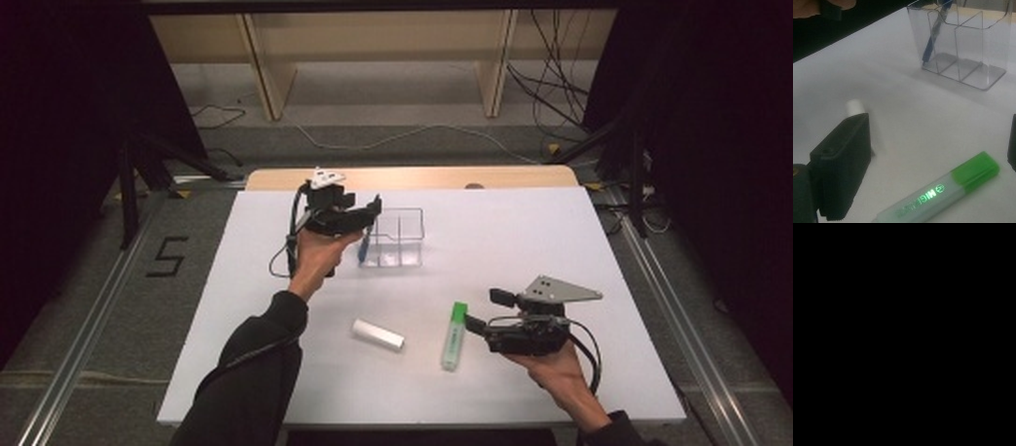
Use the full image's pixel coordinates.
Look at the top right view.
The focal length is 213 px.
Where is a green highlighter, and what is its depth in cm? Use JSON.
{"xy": [938, 193], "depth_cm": 18.0}
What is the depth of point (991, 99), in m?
0.271
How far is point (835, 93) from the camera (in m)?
0.356
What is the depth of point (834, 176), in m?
0.066
